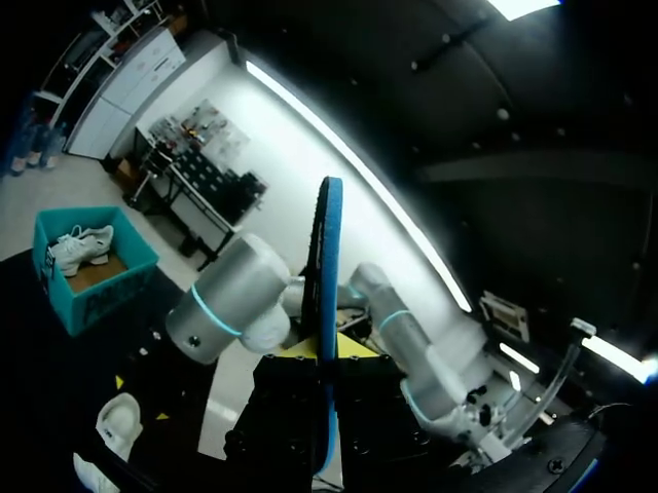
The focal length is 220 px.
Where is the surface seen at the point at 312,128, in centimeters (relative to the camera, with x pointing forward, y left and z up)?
(289.2, 26.7, 185.7)

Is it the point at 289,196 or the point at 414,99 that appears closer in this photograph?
the point at 414,99

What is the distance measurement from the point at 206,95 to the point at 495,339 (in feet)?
25.32

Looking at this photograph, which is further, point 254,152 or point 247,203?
point 254,152

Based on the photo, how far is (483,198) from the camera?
2366 mm

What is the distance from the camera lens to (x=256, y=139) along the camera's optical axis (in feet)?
8.92

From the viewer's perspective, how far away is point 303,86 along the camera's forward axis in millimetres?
2452

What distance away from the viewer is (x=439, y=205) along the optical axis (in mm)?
3190

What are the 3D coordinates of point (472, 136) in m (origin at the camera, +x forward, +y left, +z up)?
(1.699, -1.517, 1.236)

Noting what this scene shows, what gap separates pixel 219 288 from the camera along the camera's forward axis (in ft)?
0.78

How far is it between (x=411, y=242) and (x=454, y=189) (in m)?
1.22

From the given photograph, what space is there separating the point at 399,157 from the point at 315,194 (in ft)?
4.60

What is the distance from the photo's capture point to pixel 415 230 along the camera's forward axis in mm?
3164

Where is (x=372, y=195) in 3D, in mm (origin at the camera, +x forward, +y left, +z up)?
(3294, -674, 888)

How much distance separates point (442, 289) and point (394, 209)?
2.11 meters

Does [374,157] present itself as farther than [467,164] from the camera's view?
Yes

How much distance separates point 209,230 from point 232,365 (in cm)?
200.4

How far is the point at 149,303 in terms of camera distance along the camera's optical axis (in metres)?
0.55

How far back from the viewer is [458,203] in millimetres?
2982

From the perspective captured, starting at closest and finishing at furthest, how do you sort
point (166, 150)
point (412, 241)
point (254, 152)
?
point (166, 150) < point (254, 152) < point (412, 241)

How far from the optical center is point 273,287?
26.9cm

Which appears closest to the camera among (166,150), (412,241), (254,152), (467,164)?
(467,164)

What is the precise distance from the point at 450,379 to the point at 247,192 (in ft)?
8.79
